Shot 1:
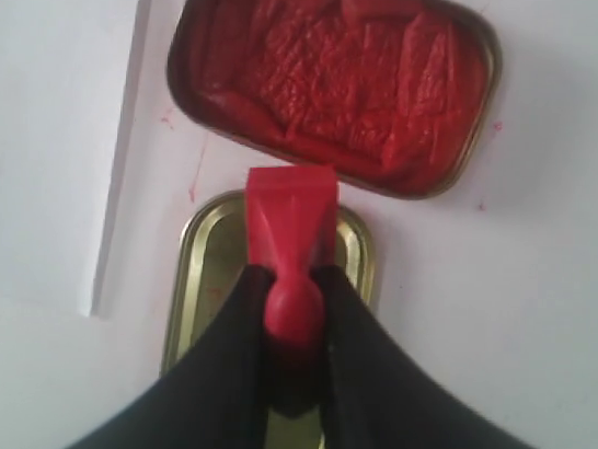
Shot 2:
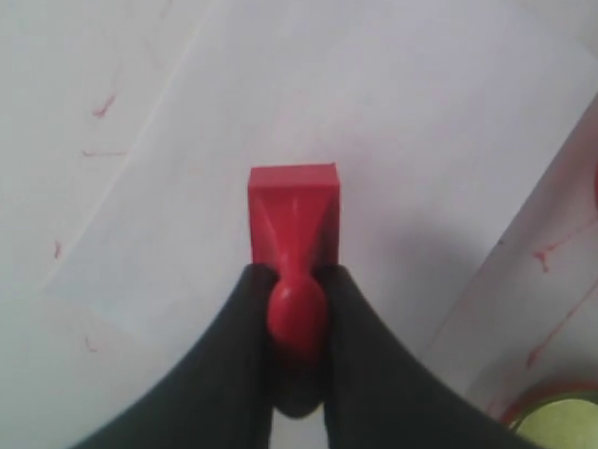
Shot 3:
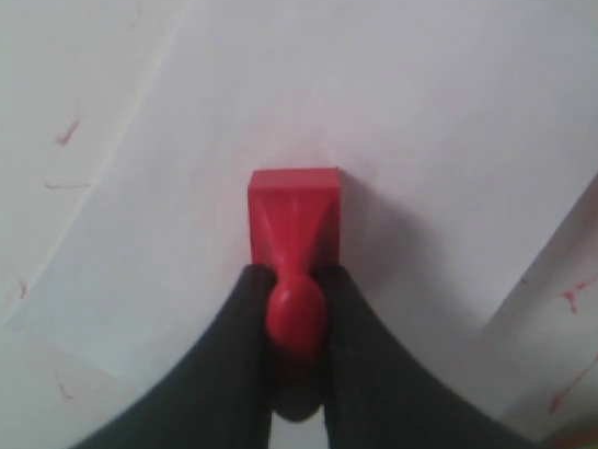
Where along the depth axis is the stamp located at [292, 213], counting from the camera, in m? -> roughly 0.110 metres
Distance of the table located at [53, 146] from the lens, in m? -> roughly 0.127 metres
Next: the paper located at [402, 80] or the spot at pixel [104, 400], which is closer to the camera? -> the paper located at [402, 80]
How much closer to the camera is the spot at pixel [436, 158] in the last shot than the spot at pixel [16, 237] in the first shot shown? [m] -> 0.107 metres
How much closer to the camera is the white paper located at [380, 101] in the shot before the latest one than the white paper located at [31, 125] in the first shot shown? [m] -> 0.080 metres
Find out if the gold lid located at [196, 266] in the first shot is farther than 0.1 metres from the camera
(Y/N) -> Y
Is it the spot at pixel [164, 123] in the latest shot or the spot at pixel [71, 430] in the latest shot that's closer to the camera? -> the spot at pixel [164, 123] in the latest shot
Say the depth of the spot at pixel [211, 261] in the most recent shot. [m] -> roughly 0.136 metres
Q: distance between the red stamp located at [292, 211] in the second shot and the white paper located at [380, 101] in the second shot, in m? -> roughly 0.055 metres
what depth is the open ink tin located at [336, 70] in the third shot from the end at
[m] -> roughly 0.232 metres
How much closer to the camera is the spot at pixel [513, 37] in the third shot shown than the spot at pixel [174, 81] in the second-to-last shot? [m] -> 0.033 metres
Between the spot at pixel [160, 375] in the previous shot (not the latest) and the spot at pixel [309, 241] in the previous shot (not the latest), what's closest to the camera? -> the spot at pixel [309, 241] in the previous shot (not the latest)
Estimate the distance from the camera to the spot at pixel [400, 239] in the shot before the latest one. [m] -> roughly 0.161 metres
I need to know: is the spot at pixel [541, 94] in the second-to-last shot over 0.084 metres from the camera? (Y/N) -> Y
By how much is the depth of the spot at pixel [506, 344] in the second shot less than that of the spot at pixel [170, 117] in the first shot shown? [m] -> 0.065 metres
